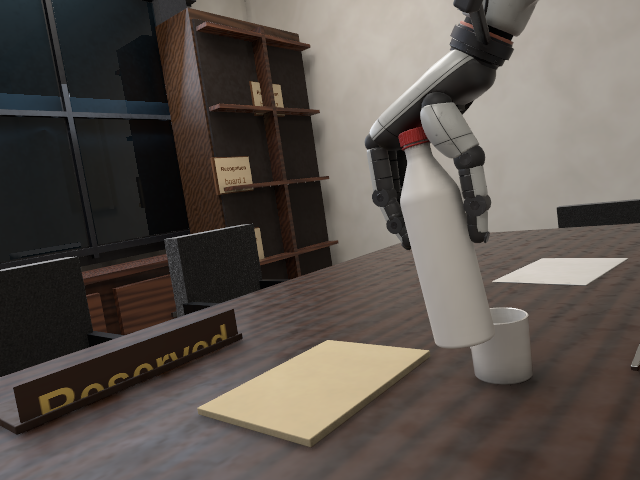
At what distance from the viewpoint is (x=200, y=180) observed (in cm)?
376.7

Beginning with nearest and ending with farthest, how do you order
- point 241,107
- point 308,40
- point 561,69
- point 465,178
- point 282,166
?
point 465,178
point 561,69
point 241,107
point 282,166
point 308,40

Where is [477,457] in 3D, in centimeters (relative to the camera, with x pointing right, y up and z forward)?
(17.8, -24.6, 55.2)

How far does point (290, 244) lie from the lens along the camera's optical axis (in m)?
4.078

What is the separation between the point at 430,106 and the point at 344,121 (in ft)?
13.069

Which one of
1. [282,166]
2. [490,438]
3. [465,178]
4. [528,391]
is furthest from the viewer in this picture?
[282,166]

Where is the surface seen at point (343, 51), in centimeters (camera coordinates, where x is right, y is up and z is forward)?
(20.6, 164.9, 426.1)

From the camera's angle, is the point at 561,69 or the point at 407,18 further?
the point at 407,18

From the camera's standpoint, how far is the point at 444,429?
62.3 centimetres

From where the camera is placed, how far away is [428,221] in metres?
0.511

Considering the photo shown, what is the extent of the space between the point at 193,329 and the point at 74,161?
2.799 metres

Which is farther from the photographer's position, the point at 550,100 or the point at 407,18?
the point at 407,18

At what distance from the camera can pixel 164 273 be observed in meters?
3.198

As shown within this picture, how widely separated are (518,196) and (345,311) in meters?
2.666

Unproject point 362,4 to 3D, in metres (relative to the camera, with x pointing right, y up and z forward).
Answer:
(0.355, 1.967, 4.070)

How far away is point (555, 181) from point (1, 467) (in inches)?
136.15

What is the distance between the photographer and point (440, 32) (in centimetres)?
369.5

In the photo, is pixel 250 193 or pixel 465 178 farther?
pixel 250 193

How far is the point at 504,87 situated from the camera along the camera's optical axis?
136.62 inches

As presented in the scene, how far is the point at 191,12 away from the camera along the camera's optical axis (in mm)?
3557

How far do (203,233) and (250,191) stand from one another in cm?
126.0

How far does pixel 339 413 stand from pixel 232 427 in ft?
0.533

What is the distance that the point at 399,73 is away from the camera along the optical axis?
12.998 ft
